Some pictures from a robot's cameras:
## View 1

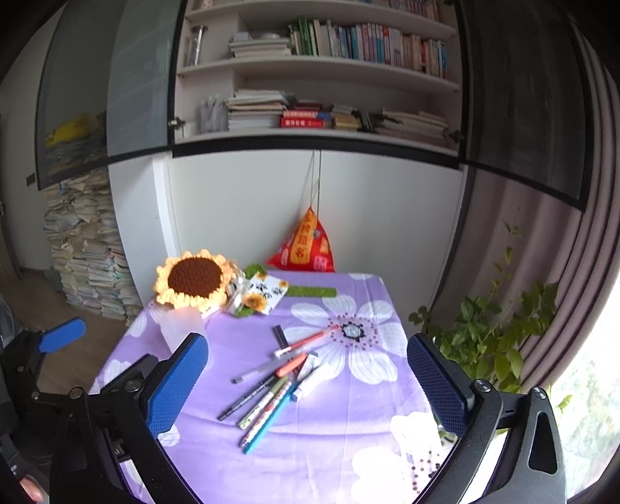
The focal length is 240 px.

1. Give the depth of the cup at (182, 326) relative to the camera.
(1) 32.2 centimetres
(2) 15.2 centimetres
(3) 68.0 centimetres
1
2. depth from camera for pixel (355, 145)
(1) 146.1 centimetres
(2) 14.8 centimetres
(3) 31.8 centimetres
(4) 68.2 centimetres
4
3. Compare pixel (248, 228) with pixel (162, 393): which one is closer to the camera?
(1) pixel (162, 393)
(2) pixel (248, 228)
1
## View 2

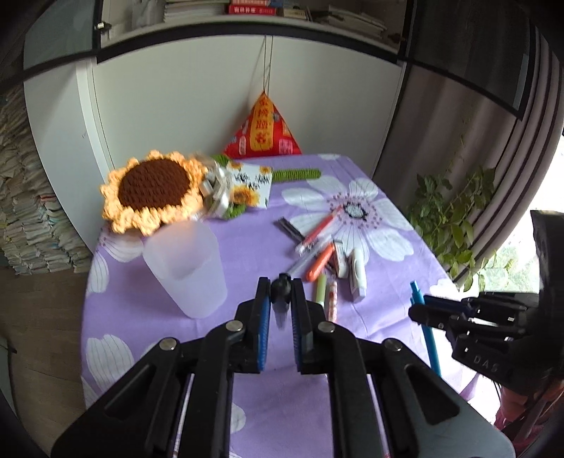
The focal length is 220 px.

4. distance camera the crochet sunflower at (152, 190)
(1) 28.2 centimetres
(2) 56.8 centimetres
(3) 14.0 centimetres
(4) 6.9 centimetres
1
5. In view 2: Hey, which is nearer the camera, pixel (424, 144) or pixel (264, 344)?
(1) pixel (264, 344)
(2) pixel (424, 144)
1
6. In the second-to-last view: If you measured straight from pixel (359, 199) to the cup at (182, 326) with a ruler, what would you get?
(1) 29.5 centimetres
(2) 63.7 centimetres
2
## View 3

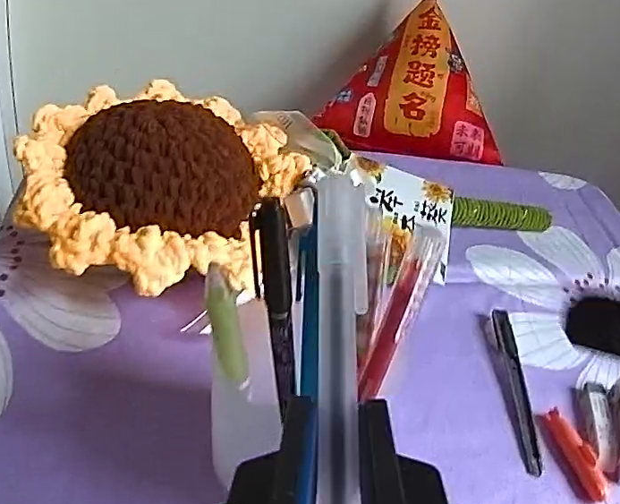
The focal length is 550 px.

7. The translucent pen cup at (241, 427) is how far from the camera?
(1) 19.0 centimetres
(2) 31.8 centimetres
1
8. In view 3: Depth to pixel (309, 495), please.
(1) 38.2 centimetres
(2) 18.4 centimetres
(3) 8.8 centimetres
3
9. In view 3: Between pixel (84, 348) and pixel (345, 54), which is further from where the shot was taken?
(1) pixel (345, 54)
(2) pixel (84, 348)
1
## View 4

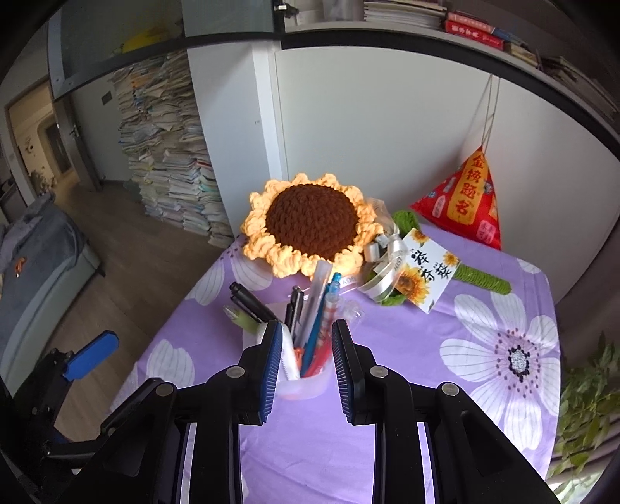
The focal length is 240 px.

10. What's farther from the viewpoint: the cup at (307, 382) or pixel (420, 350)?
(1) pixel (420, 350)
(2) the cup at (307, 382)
1
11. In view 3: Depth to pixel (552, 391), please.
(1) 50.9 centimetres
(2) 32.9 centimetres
2
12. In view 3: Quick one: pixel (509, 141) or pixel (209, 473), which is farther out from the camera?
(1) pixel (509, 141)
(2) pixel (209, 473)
1
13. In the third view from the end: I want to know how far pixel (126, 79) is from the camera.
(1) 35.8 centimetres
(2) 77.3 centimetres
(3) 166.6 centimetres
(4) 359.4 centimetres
1
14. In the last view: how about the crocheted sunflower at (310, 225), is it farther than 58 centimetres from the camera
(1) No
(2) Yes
1
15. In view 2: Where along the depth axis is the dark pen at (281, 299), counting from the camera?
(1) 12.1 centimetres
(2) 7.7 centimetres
1
